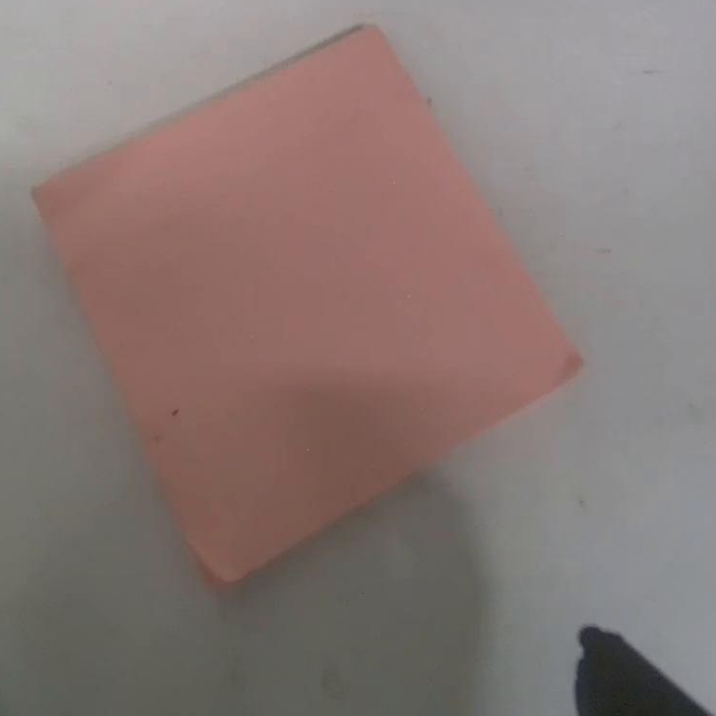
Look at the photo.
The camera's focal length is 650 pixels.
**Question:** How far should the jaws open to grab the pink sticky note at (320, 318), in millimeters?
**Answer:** Around 78 mm across.

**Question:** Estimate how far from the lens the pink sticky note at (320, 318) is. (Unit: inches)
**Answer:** Approximately 4.8 in.

